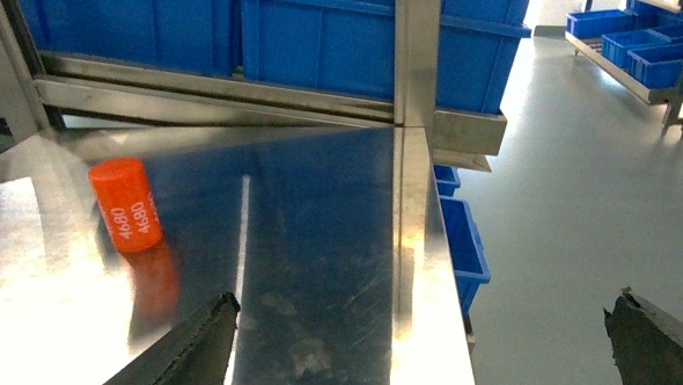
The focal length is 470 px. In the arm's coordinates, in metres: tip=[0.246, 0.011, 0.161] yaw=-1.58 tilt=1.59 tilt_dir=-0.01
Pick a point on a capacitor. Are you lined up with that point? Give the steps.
Capacitor: pixel (126, 206)
Spot straight below the gripper: below the picture
Offset right in the picture ≈ -0.250 m
Offset up in the picture ≈ 0.298 m
Picture right, in the arm's axes = (cos(yaw), sin(yaw)) = (cos(-1.58), sin(-1.58)) = (-0.009, -1.000)
Picture up, in the arm's axes = (-sin(yaw), cos(yaw)) = (1.000, -0.009)
Move = offset right × picture right + offset up × picture up = -0.250 × (-0.009, -1.000) + 0.298 × (1.000, -0.009) = (0.300, 0.247) m
Target = tip + move = (0.246, 0.011) + (0.300, 0.247) = (0.546, 0.258) m
Distance to move = √(0.300² + 0.247²) = 0.389 m
Lined up (within 0.02 m)? 0.389 ≥ 0.02, so no
